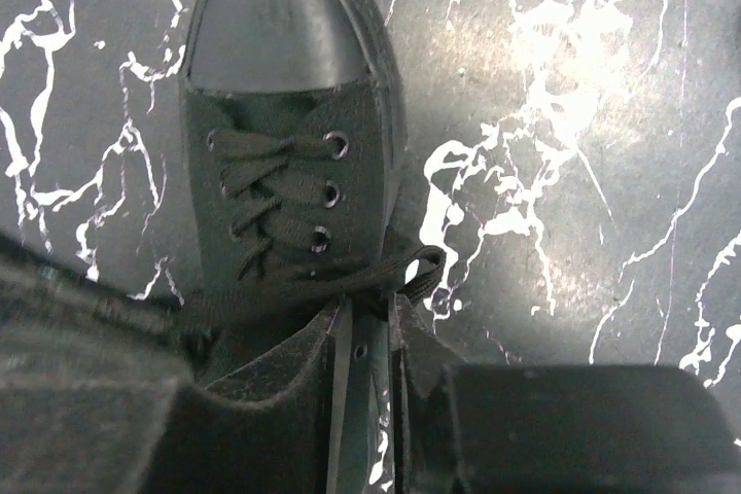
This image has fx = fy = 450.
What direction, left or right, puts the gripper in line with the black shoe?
Left.

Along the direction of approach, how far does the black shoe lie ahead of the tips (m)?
0.056 m.

